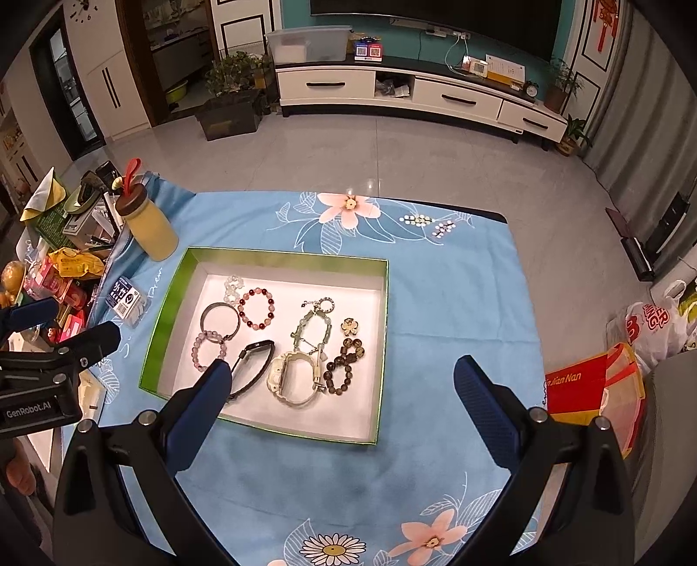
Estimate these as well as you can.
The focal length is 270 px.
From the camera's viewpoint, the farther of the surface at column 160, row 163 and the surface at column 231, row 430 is the surface at column 160, row 163.
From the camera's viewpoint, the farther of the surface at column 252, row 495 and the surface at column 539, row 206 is the surface at column 539, row 206.
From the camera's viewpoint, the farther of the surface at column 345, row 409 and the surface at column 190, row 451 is the surface at column 345, row 409.
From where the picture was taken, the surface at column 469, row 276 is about 38.9 cm away.
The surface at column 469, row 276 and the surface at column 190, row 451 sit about 41.2 cm from each other.
